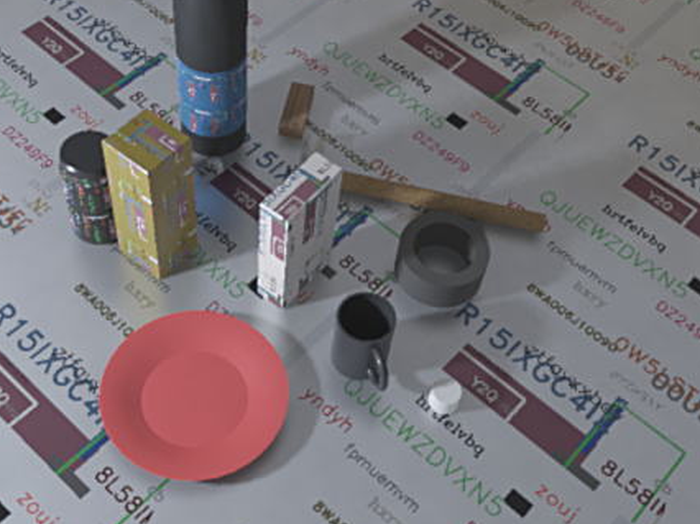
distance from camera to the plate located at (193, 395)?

about 1.139 meters

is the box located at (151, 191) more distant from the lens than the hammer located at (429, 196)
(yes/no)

no

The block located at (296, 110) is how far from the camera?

about 1.373 meters

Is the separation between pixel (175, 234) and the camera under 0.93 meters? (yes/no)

no

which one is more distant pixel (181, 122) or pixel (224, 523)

pixel (181, 122)

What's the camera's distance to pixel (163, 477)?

about 1.065 meters

